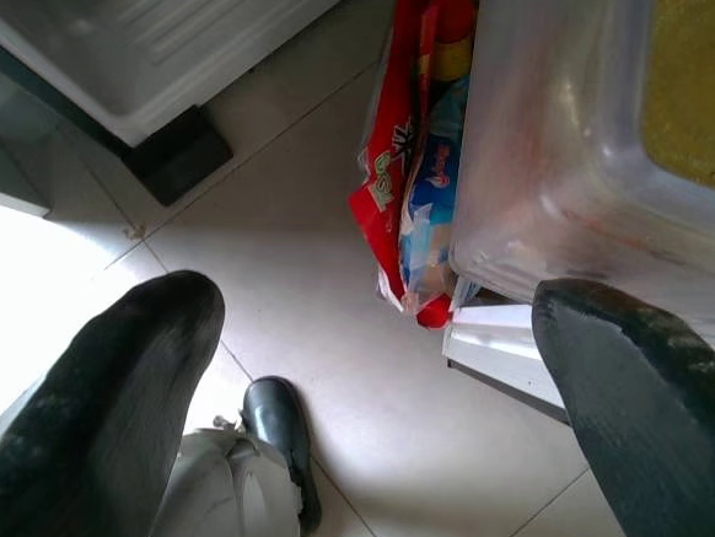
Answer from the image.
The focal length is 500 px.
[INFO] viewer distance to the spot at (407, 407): 25.0 in
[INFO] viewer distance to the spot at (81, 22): 21.6 in
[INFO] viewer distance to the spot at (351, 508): 24.6 in
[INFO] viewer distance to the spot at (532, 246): 4.1 in
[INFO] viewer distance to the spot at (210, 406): 24.9 in
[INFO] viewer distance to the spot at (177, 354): 3.2 in
